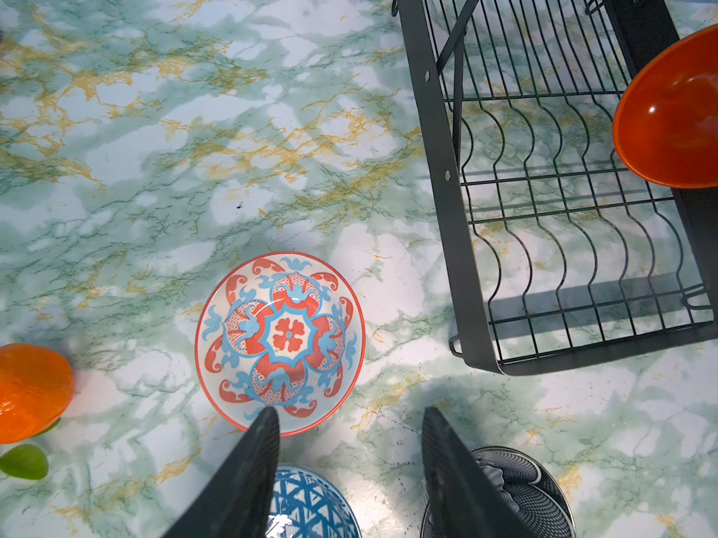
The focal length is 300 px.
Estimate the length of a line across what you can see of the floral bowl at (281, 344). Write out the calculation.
Real size ≈ 12.4 cm
Edge pixels: (197, 330), (363, 355)
Size in the image = √((363 - 197)² + (355 - 330)²) = 168 px
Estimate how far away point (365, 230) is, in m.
0.306
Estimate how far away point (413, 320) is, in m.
0.293
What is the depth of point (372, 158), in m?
0.323
